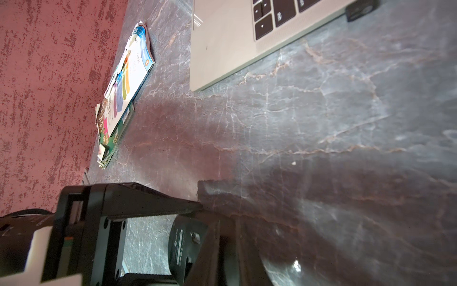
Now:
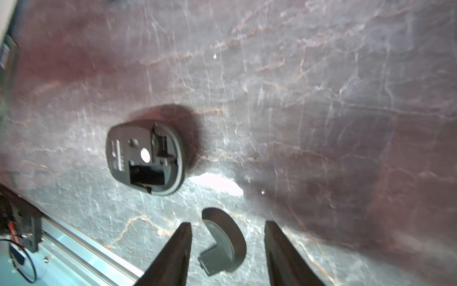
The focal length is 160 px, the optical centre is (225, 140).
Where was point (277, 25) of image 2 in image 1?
[391, 149]
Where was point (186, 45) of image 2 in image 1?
[262, 142]
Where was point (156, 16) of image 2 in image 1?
[236, 109]
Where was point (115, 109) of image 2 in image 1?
[185, 180]
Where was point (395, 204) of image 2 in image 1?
out of view
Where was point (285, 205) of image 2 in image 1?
out of view
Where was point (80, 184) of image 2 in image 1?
[144, 235]
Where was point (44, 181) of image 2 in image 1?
hidden
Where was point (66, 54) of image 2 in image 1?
[161, 123]
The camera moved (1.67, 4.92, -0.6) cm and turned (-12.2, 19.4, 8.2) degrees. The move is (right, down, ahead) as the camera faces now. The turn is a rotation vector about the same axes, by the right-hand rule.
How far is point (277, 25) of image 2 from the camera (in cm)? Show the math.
Match in image 1: (391, 149)
Lens distortion: small, but non-square pixels can throw off triangulation
Depth by eye ≈ 11.3 cm
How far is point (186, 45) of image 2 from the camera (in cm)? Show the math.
Match in image 1: (262, 142)
Lens distortion: small, but non-square pixels can throw off triangulation
Depth by eye ≈ 14.0 cm
